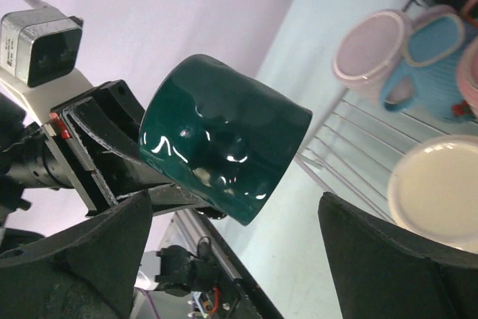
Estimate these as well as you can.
Query: Not the length, the width: how wide is the dark teal cup at (224, 128)?
Result: I'd estimate 0.084 metres.
Query: I need to know which of the dark teal cup at (224, 128) and the blue mug at (439, 40) is farther from the camera.
Result: The blue mug is further away.
